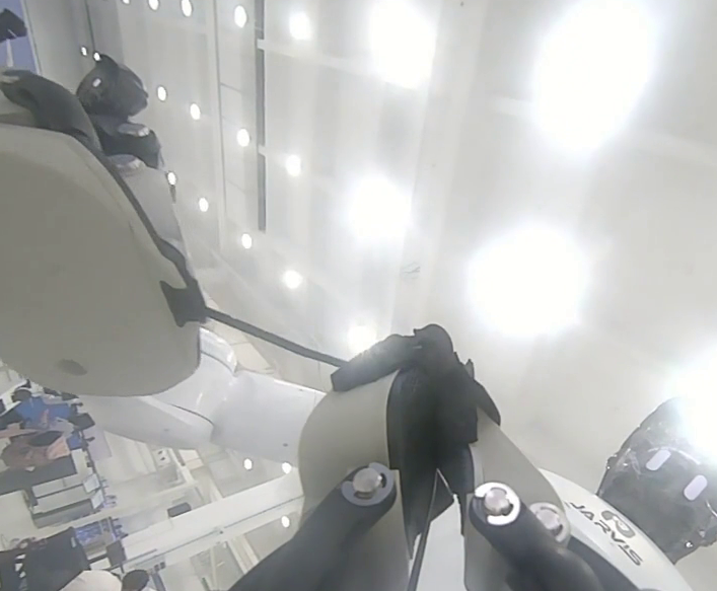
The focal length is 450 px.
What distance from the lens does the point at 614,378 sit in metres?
3.675

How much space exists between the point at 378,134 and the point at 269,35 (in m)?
1.826

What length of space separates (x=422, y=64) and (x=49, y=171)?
17.001 feet

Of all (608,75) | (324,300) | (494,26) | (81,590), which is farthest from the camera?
(324,300)

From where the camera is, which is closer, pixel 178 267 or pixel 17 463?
pixel 178 267

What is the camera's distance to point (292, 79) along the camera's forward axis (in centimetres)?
585.0

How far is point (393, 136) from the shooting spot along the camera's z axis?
5.039 meters

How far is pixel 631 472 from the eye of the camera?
1.555ft

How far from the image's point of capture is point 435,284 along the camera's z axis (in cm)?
495.2

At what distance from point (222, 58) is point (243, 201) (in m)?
1.588

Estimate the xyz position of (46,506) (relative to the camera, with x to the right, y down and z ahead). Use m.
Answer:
(-2.927, 2.080, 4.652)

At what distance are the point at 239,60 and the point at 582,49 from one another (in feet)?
13.436

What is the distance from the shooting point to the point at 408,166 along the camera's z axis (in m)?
4.994

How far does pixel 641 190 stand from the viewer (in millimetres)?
3424

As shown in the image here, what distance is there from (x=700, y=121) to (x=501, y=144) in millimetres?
1582

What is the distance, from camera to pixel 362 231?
5.513 m

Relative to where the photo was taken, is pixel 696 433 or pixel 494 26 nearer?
pixel 696 433

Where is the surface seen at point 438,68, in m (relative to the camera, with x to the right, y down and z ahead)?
(0.815, -2.029, 4.625)

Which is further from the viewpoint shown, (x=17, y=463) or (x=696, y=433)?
(x=17, y=463)

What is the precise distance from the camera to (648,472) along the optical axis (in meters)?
0.464

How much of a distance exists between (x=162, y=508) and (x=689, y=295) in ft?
18.851

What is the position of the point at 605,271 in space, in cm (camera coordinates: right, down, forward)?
(213.3, -20.9, 365.9)

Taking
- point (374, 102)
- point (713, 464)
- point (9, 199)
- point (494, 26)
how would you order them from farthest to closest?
point (374, 102)
point (494, 26)
point (713, 464)
point (9, 199)
